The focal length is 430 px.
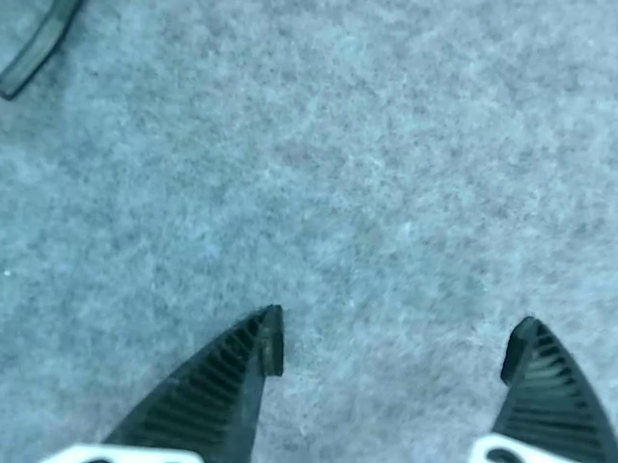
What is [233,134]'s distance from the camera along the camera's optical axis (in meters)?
0.12

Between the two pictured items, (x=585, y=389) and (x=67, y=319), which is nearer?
(x=585, y=389)

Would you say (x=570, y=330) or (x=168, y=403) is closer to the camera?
(x=168, y=403)

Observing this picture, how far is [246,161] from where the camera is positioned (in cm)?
11.7

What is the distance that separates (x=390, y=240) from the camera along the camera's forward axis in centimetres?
12.1

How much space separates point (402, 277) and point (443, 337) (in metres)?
0.02

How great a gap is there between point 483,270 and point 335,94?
0.07 meters

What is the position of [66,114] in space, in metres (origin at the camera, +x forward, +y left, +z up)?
(0.112, 0.065, 0.030)

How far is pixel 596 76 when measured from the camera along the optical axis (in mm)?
126

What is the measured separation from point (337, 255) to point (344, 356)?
2.8 centimetres

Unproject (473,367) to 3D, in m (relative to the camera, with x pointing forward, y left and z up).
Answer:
(0.125, -0.044, -0.039)

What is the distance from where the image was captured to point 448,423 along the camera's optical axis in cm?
12.5

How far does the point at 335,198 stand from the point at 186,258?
4.3 cm

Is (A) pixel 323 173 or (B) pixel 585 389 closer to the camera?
(B) pixel 585 389

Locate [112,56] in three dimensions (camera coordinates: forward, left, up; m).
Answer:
(0.112, 0.053, 0.045)

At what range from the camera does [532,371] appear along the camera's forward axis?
0.09 m

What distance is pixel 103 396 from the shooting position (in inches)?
4.50

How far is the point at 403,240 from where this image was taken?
0.400ft

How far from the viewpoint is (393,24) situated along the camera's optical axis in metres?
0.12

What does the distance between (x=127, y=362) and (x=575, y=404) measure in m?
0.10

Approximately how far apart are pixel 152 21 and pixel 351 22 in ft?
0.17
